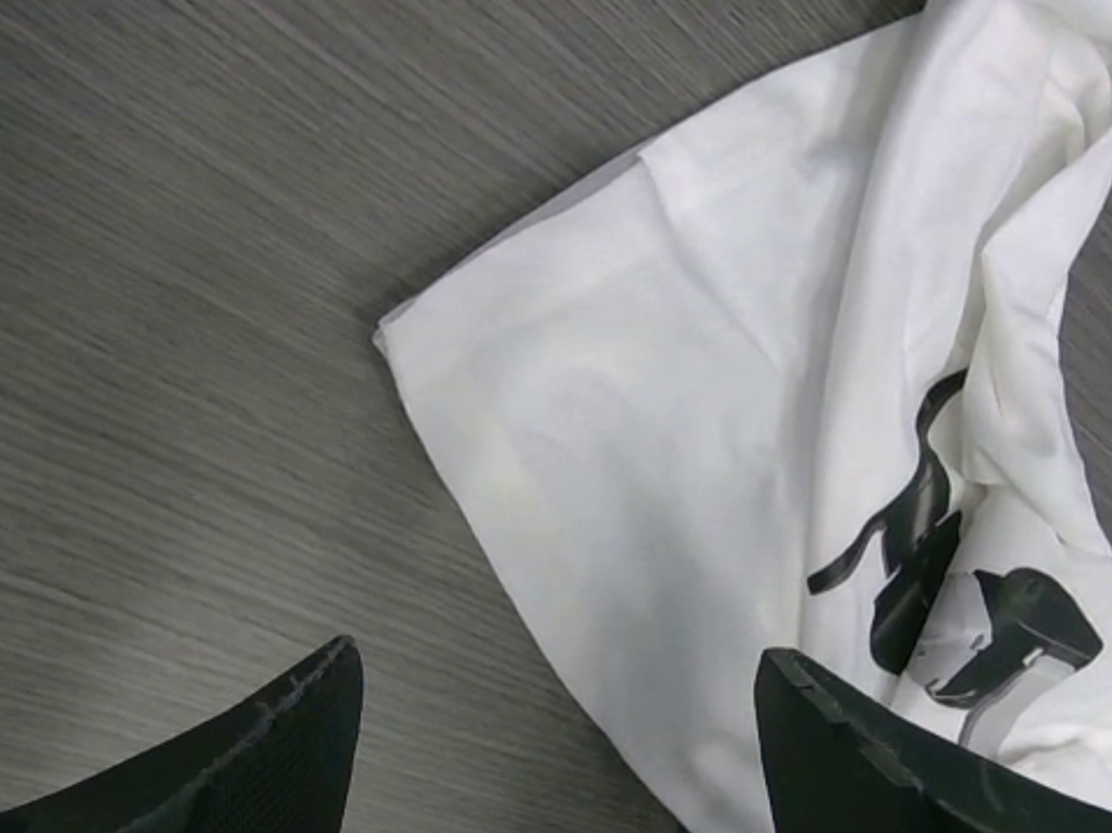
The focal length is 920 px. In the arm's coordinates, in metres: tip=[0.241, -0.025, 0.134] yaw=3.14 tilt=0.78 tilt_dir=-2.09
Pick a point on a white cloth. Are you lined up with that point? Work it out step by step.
White cloth: pixel (664, 392)
Going straight down, the gripper lands at: (375, 530)
Error right in the picture ≈ 0.092 m
Error up in the picture ≈ 0.037 m
Picture right, in the arm's axes = (cos(yaw), sin(yaw)) = (cos(3.14), sin(3.14)) = (-1.000, 0.002)
Picture up, in the arm's axes = (-sin(yaw), cos(yaw)) = (-0.002, -1.000)
Move = error right * picture right + error up * picture up = 0.092 * (-1.000, 0.002) + 0.037 * (-0.002, -1.000) = (-0.092, -0.037) m
Goal = tip + move = (0.241, -0.025) + (-0.092, -0.037) = (0.149, -0.062) m
Length of the move = sqrt((-0.092)^2 + (-0.037)^2) = 0.099 m
Lined up (within 0.02 m)? 0.099 >= 0.02, so no
